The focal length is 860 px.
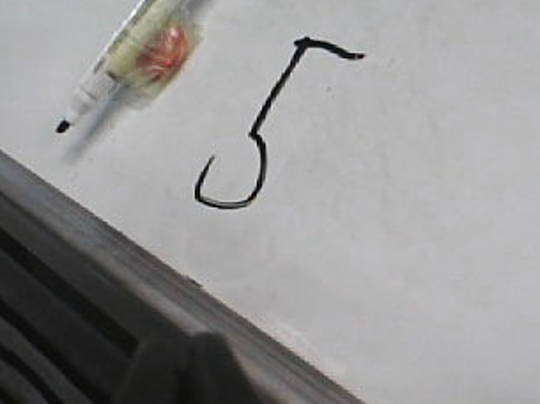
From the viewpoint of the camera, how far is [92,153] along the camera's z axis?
1.395ft

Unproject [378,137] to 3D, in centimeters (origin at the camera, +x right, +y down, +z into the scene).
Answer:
(4.2, -2.5, 34.2)

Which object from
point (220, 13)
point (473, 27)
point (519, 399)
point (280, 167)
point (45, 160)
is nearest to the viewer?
point (519, 399)

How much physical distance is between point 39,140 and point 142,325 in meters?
0.135

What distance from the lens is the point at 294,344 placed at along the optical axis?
0.329 metres

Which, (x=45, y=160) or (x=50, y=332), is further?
(x=50, y=332)

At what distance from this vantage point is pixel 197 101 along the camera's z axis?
0.401 metres

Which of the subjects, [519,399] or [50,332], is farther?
[50,332]

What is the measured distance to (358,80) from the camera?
35.6 cm

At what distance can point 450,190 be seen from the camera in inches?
12.55

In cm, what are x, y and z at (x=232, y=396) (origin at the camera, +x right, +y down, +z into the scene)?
(-0.4, 2.1, 9.5)

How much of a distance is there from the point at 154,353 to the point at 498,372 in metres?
0.205

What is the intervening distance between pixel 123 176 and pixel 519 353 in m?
0.200

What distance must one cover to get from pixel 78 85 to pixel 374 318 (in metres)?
0.188

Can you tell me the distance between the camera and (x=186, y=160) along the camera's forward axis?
0.391m

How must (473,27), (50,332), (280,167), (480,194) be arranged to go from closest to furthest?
(480,194)
(473,27)
(280,167)
(50,332)

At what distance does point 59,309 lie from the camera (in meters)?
0.508

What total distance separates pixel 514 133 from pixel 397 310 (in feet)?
0.244

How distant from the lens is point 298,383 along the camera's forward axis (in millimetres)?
319

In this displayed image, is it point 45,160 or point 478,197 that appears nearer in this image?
point 478,197

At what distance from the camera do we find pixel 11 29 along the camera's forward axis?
1.662ft

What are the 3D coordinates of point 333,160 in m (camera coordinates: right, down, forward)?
(0.025, -0.017, 0.349)

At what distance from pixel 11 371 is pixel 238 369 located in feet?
1.794
